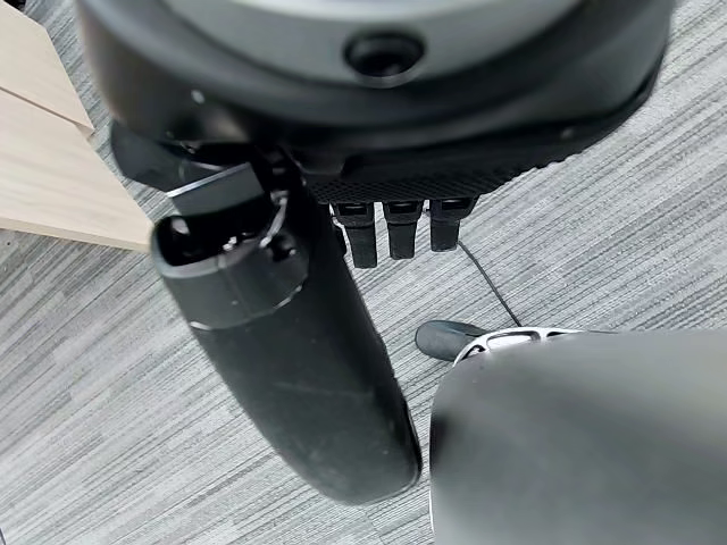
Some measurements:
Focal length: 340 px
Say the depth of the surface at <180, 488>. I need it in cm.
70.6 centimeters.

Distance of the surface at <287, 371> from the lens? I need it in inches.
2.8 inches.

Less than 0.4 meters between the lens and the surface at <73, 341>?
No.

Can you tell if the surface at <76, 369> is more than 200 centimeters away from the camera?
No.

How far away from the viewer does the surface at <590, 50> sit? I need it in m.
0.046 meters.

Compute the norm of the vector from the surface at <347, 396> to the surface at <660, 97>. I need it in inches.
27.7 inches.

